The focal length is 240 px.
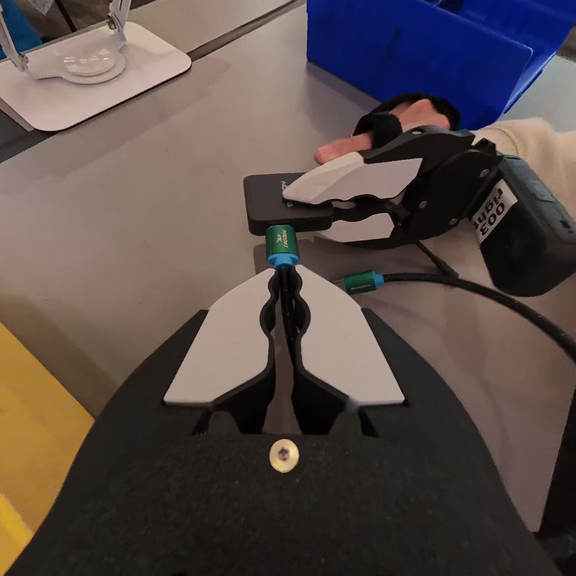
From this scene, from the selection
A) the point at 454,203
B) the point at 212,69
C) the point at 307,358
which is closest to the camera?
the point at 307,358

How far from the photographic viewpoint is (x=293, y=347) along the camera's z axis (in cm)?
12.8

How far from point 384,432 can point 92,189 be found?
0.335 meters

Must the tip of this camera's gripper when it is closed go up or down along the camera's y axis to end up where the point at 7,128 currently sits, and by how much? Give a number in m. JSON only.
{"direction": "up", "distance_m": 0.177}

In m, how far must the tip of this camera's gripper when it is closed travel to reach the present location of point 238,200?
0.156

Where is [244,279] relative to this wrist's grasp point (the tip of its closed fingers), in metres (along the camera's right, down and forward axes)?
(-0.040, 0.002, 0.084)

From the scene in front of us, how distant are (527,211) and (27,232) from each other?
401 millimetres

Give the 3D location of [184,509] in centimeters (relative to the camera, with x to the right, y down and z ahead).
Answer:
(-1.8, 3.8, 4.2)

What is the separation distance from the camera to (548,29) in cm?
32.4

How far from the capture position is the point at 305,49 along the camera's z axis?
1.275 feet

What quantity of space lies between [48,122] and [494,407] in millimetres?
543

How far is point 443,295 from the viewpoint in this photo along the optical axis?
23.3cm

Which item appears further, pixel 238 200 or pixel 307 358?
pixel 238 200

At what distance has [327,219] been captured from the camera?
0.167 m

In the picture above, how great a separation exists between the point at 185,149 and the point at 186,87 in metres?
0.121

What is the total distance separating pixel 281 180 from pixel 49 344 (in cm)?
22.7

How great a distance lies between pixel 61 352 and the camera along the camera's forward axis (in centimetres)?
19.2

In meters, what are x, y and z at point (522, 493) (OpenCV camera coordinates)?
(0.170, 0.148, 0.175)

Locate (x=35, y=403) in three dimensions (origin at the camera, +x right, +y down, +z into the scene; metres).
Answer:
(-0.143, 0.065, 0.136)

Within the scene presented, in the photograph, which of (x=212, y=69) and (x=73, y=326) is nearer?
(x=73, y=326)

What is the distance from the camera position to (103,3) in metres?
1.680

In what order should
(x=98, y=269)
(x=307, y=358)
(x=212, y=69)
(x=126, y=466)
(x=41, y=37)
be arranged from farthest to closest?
1. (x=41, y=37)
2. (x=212, y=69)
3. (x=98, y=269)
4. (x=307, y=358)
5. (x=126, y=466)

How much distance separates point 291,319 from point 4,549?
0.218 meters

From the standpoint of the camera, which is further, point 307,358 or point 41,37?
point 41,37

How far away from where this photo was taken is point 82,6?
1.651 metres

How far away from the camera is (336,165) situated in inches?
6.23

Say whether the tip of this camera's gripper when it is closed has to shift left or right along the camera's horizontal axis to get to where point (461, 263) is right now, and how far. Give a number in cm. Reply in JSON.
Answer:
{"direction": "right", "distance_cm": 18.0}
